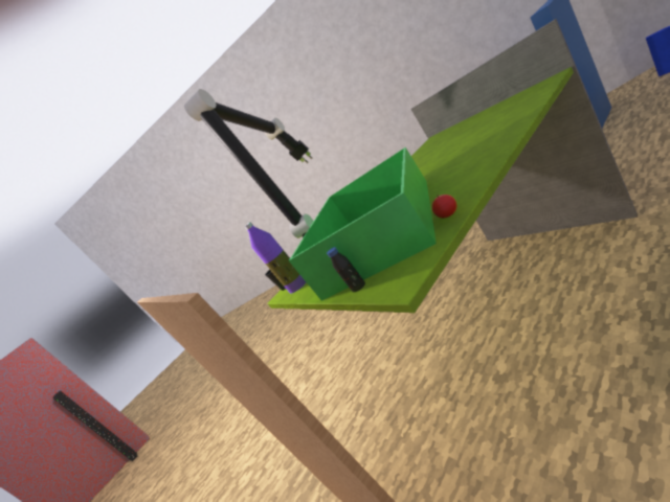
Q: Compute the depth of the bottle at column 345, row 270 in camera coordinates. Use cm.
A: around 96.7 cm
Q: Who is nearer to the camera, the point at column 380, row 493 or the point at column 512, row 238?
A: the point at column 380, row 493
Q: nearer the camera? the point at column 528, row 415 or the point at column 405, row 209
A: the point at column 405, row 209
Q: For the log: distance between the point at column 622, row 484 and the bottle at column 345, row 270? Use cm.
A: around 98.9 cm
Q: How far does the camera sit from the point at column 622, row 484? Use cm.
A: around 97.1 cm
Q: Can you tell if the point at column 485, row 153 is more than 83 cm away from the camera?
A: yes
